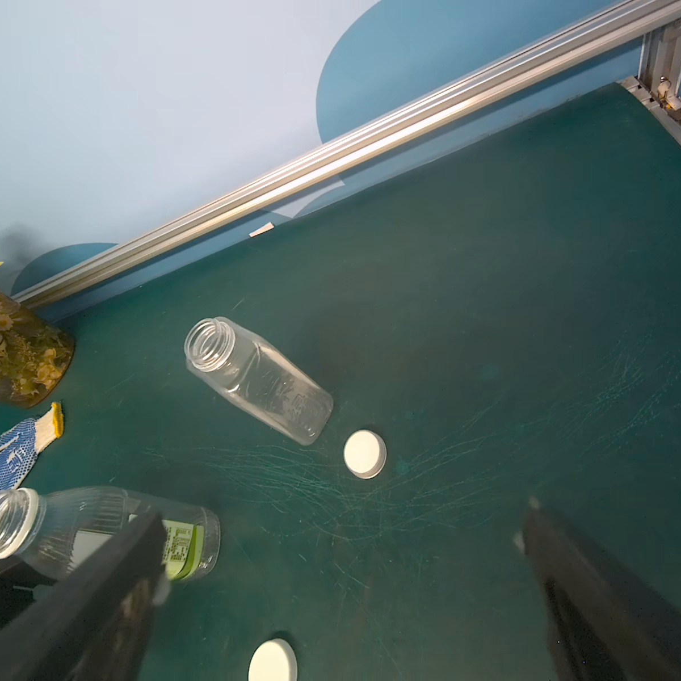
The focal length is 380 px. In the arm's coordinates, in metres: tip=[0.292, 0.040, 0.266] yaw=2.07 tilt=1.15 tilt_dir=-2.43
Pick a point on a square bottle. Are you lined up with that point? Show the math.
Square bottle: at (276, 392)
Going straight down, the gripper lands at: (494, 595)
Offset right in the image ≈ -0.142 m
Offset up in the image ≈ 0.135 m
Image right, in the arm's axes = (cos(yaw), sin(yaw)) = (cos(2.07), sin(2.07)) = (-0.479, 0.878)
Image up, in the arm's axes = (-sin(yaw), cos(yaw)) = (-0.878, -0.479)
Move = offset right × image right + offset up × image up = -0.142 × (-0.479, 0.878) + 0.135 × (-0.878, -0.479) = (-0.051, -0.189) m
New position = tip + move = (0.292, 0.040) + (-0.051, -0.189) = (0.241, -0.149) m
Length of the move = √((-0.051)² + (-0.189)²) = 0.196 m
Lined up (within 0.02 m)? 0.196 ≥ 0.02, so no
